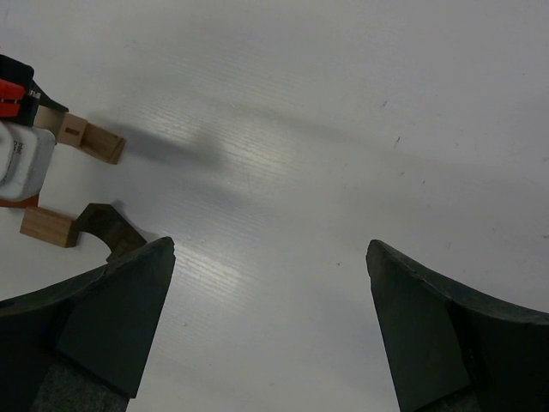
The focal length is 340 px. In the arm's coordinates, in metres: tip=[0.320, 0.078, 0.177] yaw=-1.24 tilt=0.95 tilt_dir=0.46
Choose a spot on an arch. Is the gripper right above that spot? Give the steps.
Arch: at (107, 223)
Going straight down, the gripper lands at: (311, 234)
Gap right in the image ≈ -0.199 m
Gap up in the image ≈ 0.010 m
Image right, in the arm's axes = (cos(yaw), sin(yaw)) = (cos(-1.24), sin(-1.24)) = (0.325, -0.946)
Image up, in the arm's axes = (-sin(yaw), cos(yaw)) = (0.946, 0.325)
Move = gap right × image right + gap up × image up = -0.199 × (0.325, -0.946) + 0.010 × (0.946, 0.325) = (-0.055, 0.192) m
Target = tip + move = (0.320, 0.078) + (-0.055, 0.192) = (0.265, 0.270) m
Distance to move = √((-0.055)² + 0.192²) = 0.200 m
Lined up (within 0.02 m)? 0.200 ≥ 0.02, so no
